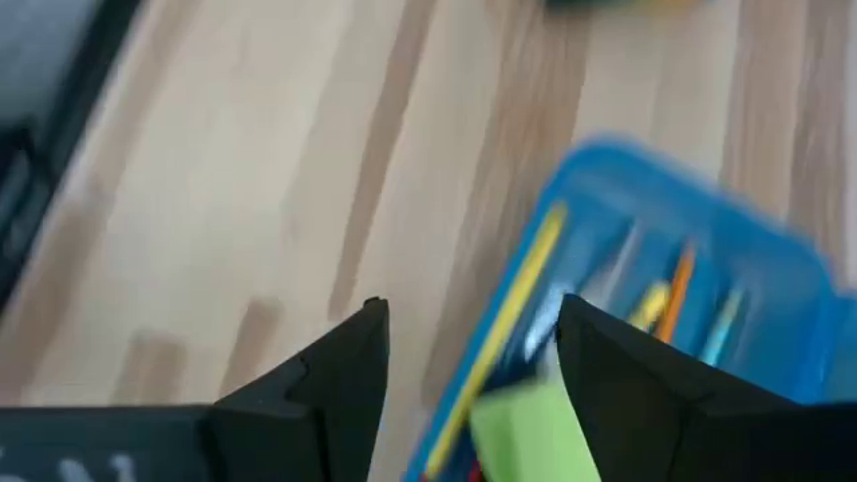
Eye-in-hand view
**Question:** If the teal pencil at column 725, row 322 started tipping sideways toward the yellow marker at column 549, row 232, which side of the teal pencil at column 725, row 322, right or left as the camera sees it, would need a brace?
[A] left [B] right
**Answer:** A

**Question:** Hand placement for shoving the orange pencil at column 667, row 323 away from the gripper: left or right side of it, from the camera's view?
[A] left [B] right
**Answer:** A

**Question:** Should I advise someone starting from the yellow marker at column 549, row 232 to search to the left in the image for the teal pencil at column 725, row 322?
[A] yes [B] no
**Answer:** B

